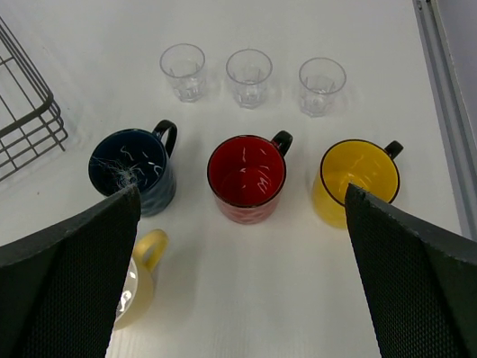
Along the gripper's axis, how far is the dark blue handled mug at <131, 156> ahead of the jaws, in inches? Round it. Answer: The dark blue handled mug at <131, 156> is 8 inches ahead.
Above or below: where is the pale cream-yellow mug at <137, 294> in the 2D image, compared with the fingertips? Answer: In the 2D image, the pale cream-yellow mug at <137, 294> is below the fingertips.
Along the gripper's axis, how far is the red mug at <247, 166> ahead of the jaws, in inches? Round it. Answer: The red mug at <247, 166> is 8 inches ahead.
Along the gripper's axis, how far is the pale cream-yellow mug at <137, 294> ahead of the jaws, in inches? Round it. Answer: The pale cream-yellow mug at <137, 294> is 1 inch ahead.
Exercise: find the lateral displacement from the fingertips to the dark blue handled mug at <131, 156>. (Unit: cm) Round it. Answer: 14 centimetres to the left or so.
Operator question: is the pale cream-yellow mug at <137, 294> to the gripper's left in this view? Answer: yep
